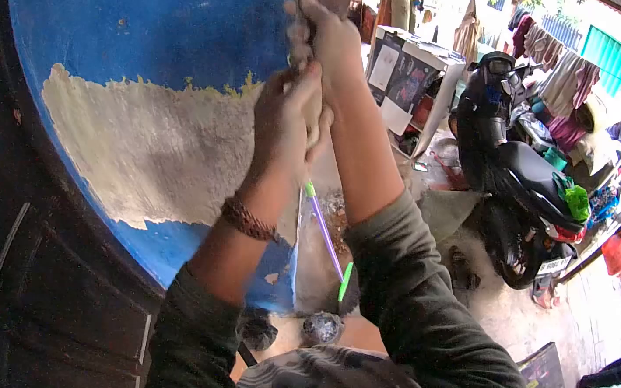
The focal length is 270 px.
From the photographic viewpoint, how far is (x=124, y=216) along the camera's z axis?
0.65 m

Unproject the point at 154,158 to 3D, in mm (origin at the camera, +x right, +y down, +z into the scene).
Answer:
(-310, -62, 469)

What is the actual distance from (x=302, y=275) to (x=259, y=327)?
470mm

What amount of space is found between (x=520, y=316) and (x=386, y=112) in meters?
1.86

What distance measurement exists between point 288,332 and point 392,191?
1212 millimetres

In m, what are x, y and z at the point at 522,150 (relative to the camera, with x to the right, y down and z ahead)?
(1.289, -0.223, 1.253)

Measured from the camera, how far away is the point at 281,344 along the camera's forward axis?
117.6 centimetres

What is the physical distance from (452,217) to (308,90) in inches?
65.89

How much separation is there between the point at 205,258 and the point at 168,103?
0.28 meters

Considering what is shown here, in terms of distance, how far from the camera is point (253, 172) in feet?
0.76

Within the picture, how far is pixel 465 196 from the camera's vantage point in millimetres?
1541

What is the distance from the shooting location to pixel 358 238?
29.2 cm

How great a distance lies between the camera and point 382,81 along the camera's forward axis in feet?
6.43

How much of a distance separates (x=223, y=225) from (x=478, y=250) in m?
1.79

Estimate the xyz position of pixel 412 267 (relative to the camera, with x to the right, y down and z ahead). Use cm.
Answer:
(10.5, 7.9, 26.3)

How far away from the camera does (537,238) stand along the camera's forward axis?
101.7cm

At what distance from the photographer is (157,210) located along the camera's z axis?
2.011 feet

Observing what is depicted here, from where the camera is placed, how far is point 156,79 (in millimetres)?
341
